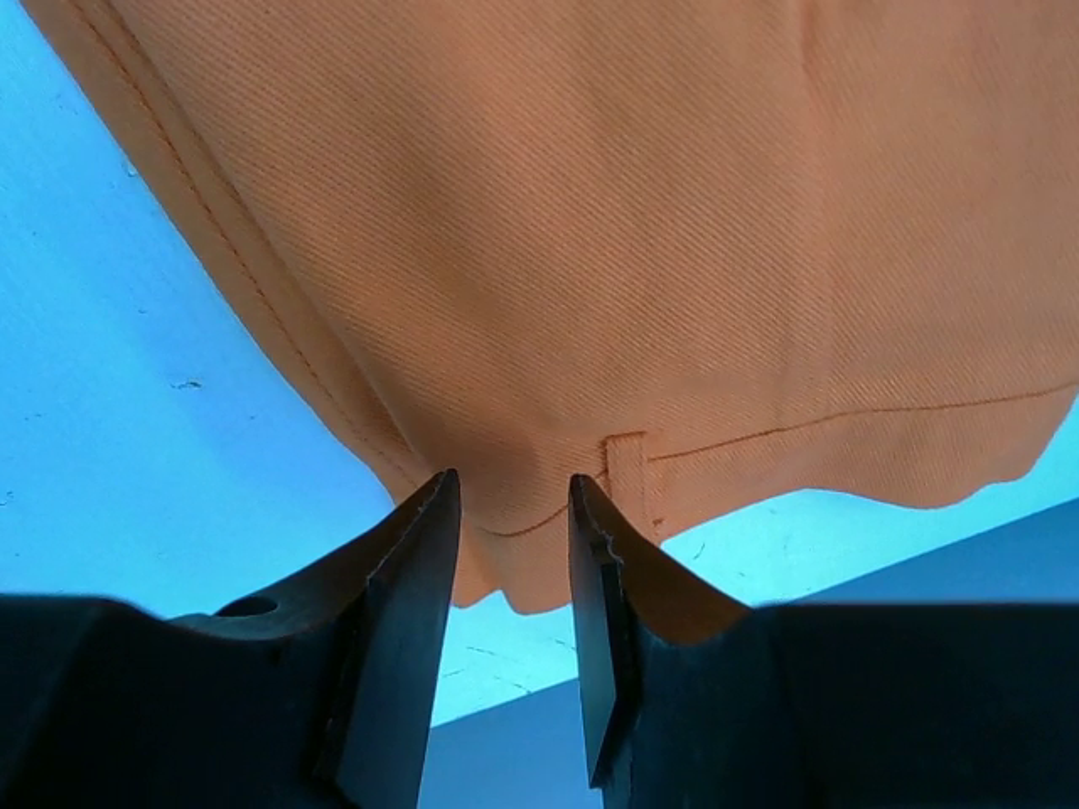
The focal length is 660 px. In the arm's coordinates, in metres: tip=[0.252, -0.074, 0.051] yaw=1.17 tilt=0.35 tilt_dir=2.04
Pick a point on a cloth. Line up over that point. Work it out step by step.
Cloth: pixel (713, 257)
Going straight down, the gripper lands at: (502, 454)
Error right in the image ≈ 0.045 m
Error up in the image ≈ 0.048 m
Image right, in the arm's axes = (cos(yaw), sin(yaw)) = (cos(1.17), sin(1.17)) = (0.390, 0.921)
Image up, in the arm's axes = (-sin(yaw), cos(yaw)) = (-0.921, 0.390)
Move = error right × image right + error up × image up = 0.045 × (0.390, 0.921) + 0.048 × (-0.921, 0.390) = (-0.027, 0.060) m
New position = tip + move = (0.252, -0.074) + (-0.027, 0.060) = (0.225, -0.014) m
Distance to move = √((-0.027)² + 0.060²) = 0.066 m
Lined up already (within 0.02 m)? 0.066 ≥ 0.02, so no
